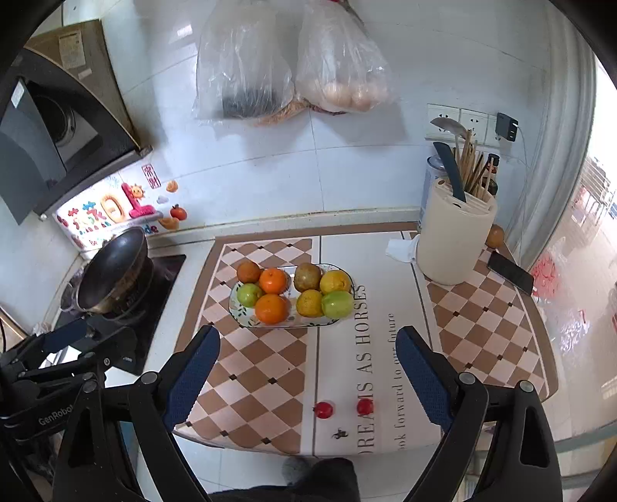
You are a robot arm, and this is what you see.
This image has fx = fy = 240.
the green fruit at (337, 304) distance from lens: 16.6 in.
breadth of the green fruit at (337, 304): 2.2 in.
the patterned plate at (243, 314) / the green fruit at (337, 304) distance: 8.6 in.
